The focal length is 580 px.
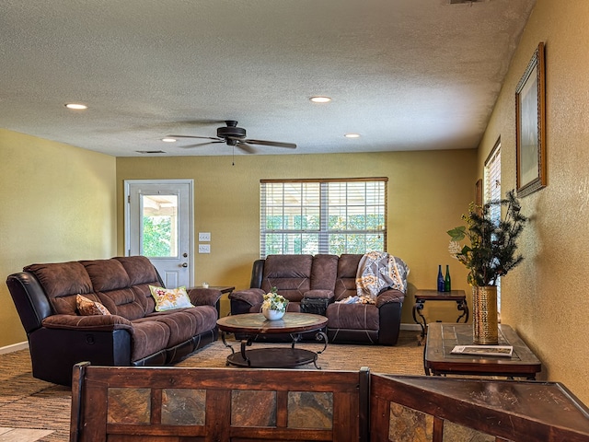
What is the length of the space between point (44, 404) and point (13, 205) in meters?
2.67

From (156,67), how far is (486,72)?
2.17 meters

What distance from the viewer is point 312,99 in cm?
463

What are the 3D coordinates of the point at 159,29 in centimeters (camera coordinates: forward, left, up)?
(303, 71, 101)

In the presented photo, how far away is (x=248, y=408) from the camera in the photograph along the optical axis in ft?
4.73

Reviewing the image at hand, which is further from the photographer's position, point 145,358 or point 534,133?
point 145,358

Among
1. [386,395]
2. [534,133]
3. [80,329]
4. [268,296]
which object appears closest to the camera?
[386,395]

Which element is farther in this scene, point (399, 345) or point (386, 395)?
point (399, 345)

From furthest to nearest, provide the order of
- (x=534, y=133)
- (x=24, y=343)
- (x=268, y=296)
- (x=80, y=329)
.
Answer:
1. (x=24, y=343)
2. (x=268, y=296)
3. (x=80, y=329)
4. (x=534, y=133)

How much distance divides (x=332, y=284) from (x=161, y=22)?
15.5 feet

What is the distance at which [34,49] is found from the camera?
337 centimetres

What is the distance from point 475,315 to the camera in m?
2.66

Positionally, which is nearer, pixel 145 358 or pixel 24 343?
pixel 145 358

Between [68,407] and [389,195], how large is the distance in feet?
15.3

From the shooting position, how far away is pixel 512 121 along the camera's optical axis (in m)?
3.49

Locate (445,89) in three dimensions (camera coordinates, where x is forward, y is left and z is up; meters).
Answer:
(4.31, -1.13, 0.98)

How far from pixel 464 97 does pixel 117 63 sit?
261 cm

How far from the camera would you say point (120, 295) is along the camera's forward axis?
18.7 feet

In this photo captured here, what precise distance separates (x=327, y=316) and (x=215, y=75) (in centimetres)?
336

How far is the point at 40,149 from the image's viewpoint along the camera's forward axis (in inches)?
257

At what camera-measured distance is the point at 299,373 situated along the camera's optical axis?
144 cm

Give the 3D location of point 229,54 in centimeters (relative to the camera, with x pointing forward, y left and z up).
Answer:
(347, 39, 100)

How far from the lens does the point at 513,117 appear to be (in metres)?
3.39
